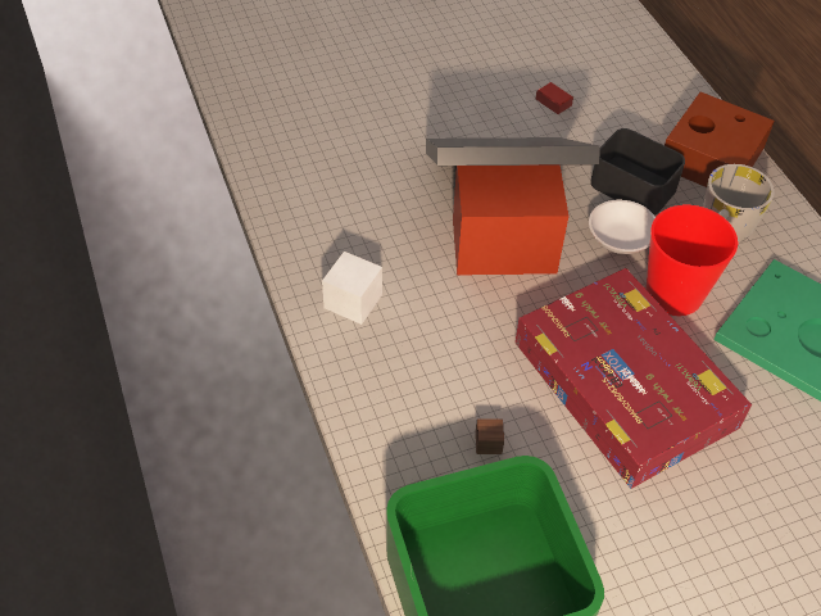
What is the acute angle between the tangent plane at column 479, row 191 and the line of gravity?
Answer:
90°
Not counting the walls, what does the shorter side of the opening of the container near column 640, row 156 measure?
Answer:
6 cm
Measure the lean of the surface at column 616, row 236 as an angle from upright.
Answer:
90°
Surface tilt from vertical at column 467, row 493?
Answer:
0°
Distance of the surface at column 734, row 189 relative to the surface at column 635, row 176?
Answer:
12 cm
